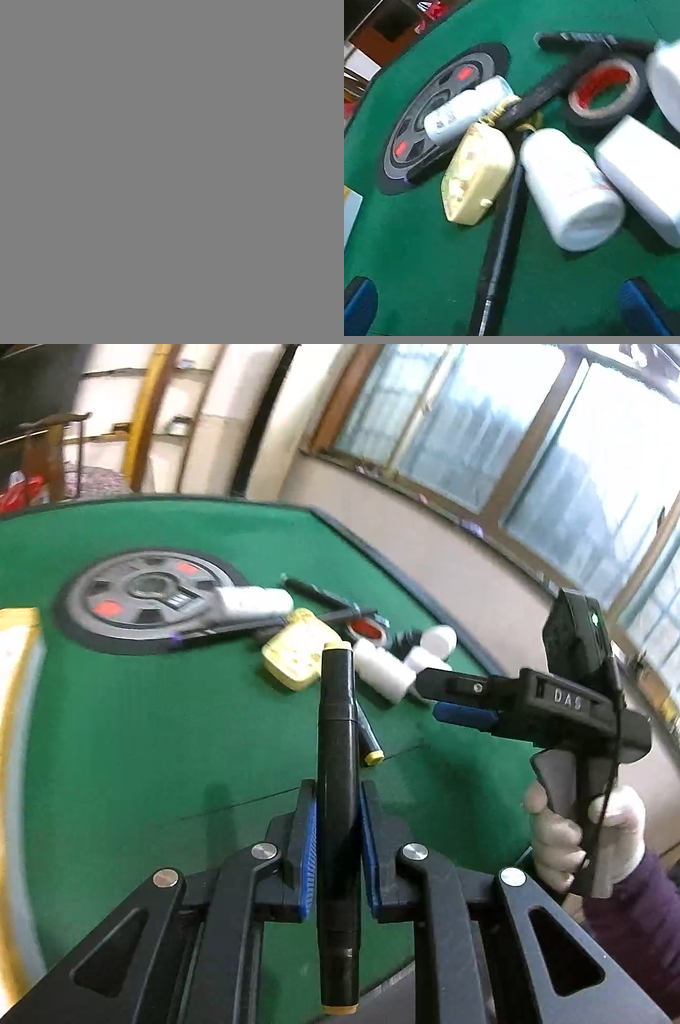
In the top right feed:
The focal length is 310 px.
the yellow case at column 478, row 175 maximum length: 6.6 cm.
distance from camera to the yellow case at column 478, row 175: 18.4 cm.
